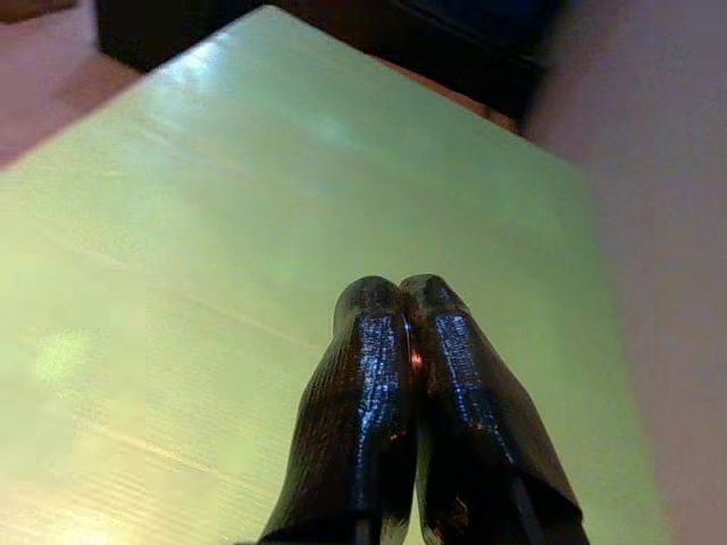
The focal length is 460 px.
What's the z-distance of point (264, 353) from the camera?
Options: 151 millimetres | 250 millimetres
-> 250 millimetres
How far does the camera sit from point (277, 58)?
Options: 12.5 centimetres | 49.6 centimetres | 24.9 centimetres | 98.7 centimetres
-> 49.6 centimetres
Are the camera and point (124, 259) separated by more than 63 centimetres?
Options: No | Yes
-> No
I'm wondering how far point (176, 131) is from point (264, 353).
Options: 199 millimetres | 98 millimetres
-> 199 millimetres
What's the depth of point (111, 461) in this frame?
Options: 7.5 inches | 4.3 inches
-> 7.5 inches
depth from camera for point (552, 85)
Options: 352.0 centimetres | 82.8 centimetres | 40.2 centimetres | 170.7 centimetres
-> 82.8 centimetres
